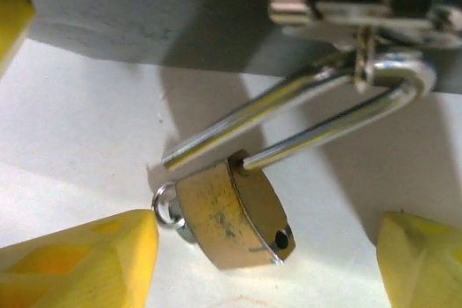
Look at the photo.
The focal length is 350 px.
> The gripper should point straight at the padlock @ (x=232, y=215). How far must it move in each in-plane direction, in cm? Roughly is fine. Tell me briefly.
Move 1 cm left and 1 cm up.
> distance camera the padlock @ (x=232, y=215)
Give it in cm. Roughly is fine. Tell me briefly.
9 cm.
